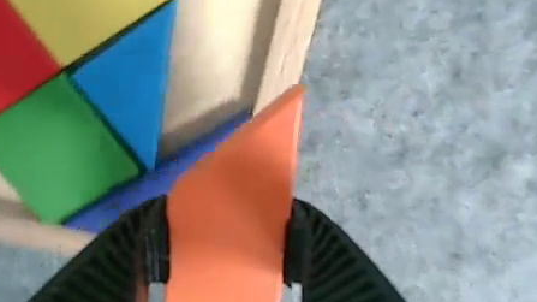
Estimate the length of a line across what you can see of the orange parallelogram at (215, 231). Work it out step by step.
True size ≈ 2.5 cm
Opposite edges: (169, 226), (284, 239)
Size in pixels = √((284 − 169)² + (239 − 226)²) = 116 px
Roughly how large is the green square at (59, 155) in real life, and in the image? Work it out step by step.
True size ≈ 3.5 cm
Opposite edges: (17, 103), (94, 199)
Size in pixels = √((94 − 17)² + (199 − 103)²) = 123 px
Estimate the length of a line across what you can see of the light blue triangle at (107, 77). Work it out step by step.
True size ≈ 2.5 cm
Opposite edges: (72, 73), (166, 85)
Size in pixels = √((166 − 72)² + (85 − 73)²) = 95 px
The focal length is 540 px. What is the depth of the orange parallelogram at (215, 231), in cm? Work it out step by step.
Depth = focal length × true size ÷ size in pixels = 540 × 2.5 ÷ 116 = 11.6 cm
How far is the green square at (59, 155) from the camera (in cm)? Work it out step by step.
Depth = focal length × true size ÷ size in pixels = 540 × 3.5 ÷ 123 = 15.4 cm
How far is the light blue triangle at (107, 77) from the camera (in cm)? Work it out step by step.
Depth = focal length × true size ÷ size in pixels = 540 × 2.5 ÷ 95 = 14.2 cm
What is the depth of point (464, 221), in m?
0.17
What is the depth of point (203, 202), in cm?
11.5
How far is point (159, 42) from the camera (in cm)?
14.2
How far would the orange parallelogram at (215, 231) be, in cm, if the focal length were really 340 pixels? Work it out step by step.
Depth = focal length × true size ÷ size in pixels = 340 × 2.5 ÷ 116 = 7.3 cm
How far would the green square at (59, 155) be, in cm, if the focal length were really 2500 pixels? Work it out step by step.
Depth = focal length × true size ÷ size in pixels = 2500 × 3.5 ÷ 123 = 71.1 cm
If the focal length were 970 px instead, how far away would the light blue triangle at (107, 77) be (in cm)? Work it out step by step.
Depth = focal length × true size ÷ size in pixels = 970 × 2.5 ÷ 95 = 25.5 cm
